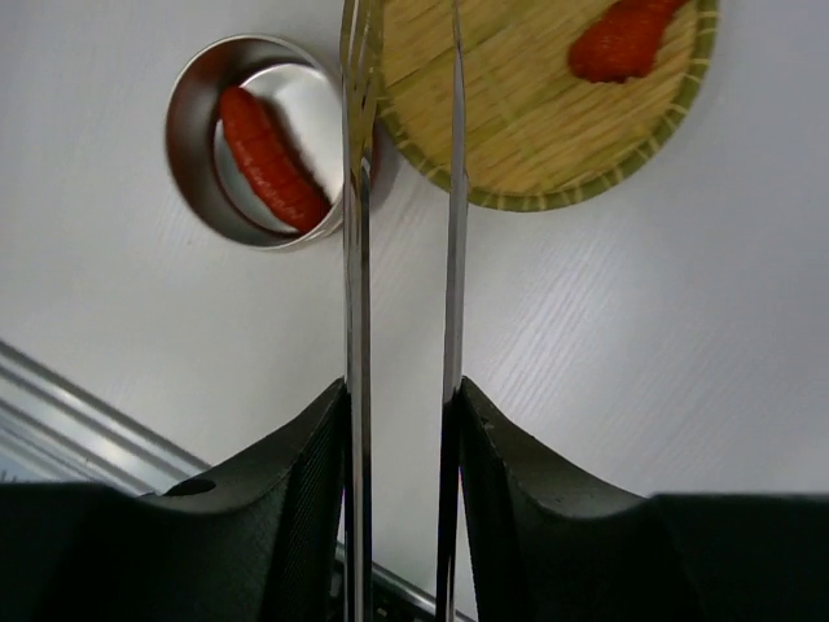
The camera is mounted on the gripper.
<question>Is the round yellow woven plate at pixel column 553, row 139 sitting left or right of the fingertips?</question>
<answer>Right</answer>
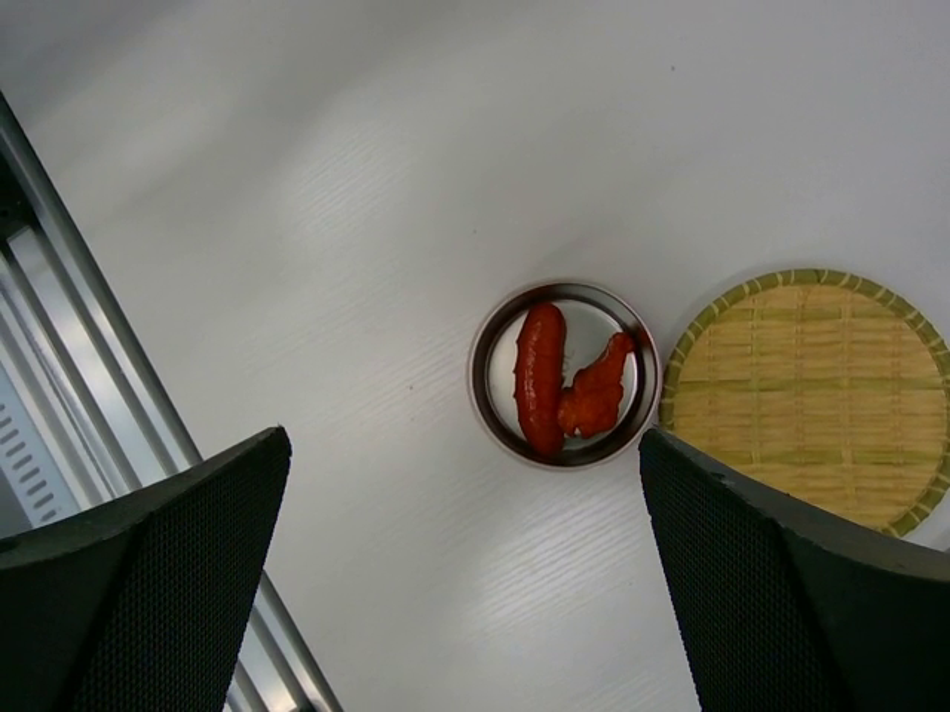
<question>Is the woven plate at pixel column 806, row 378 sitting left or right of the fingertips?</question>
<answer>Right</answer>
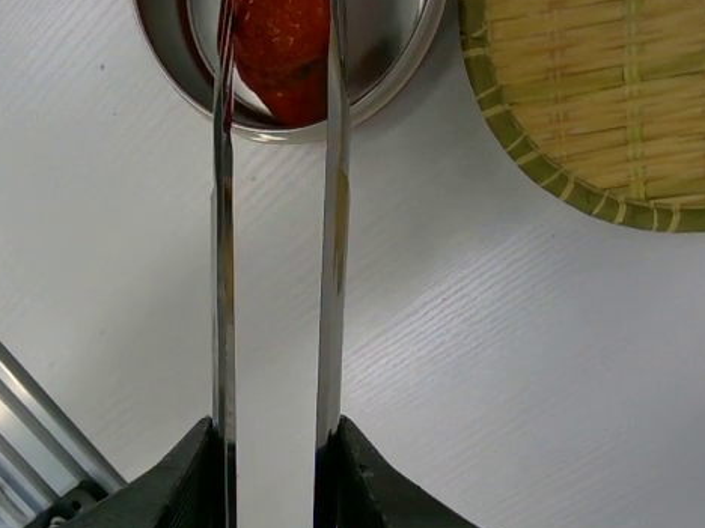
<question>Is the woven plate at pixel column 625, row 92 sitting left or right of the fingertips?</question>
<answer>Right</answer>
